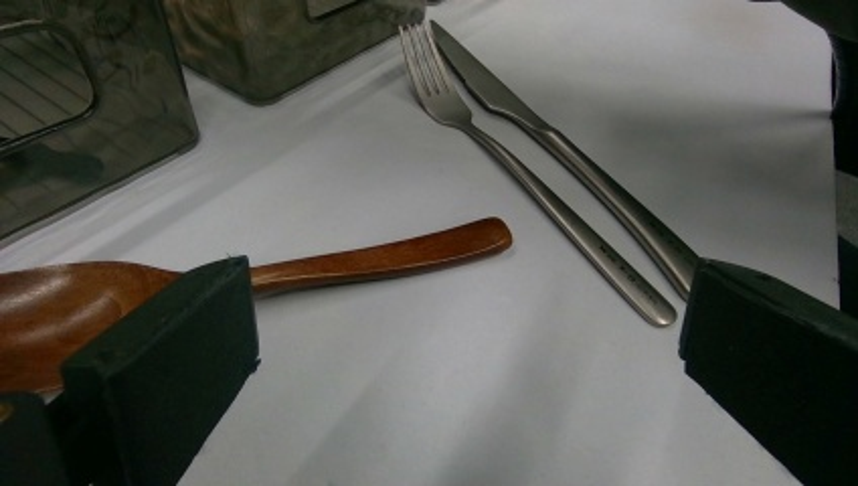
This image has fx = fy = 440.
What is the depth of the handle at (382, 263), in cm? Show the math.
True span ~ 1.2 cm
Opposite edges: (378, 245), (385, 277)
Span in the image = sqrt((385 - 378)**2 + (277 - 245)**2) = 33 px
Distance = focal length * true span / span in the image = 440 * 1.2 / 33 = 16.0 cm
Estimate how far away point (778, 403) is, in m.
0.069
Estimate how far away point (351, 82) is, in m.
0.241
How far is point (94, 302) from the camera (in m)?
0.127
